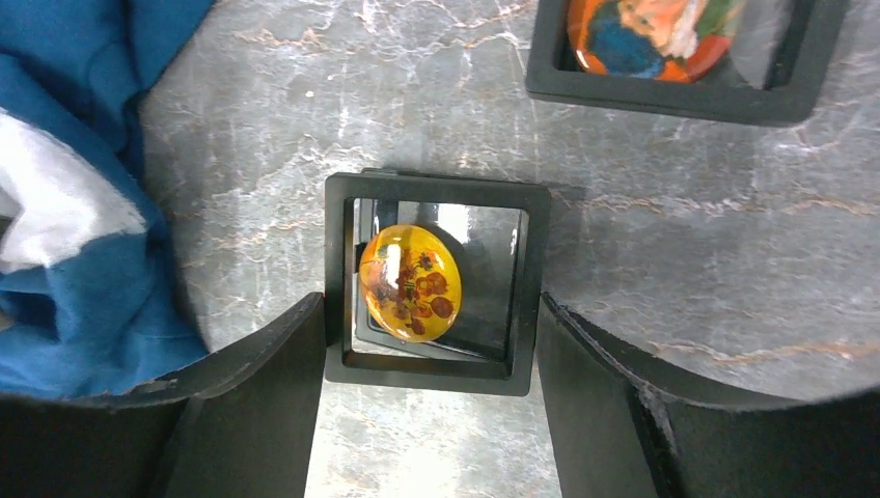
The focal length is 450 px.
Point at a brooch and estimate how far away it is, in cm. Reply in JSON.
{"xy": [411, 282], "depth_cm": 16.3}
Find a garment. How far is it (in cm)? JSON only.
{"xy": [83, 259], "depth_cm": 17.8}
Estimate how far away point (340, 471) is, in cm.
21.4
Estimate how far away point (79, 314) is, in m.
0.181
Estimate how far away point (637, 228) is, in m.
0.142
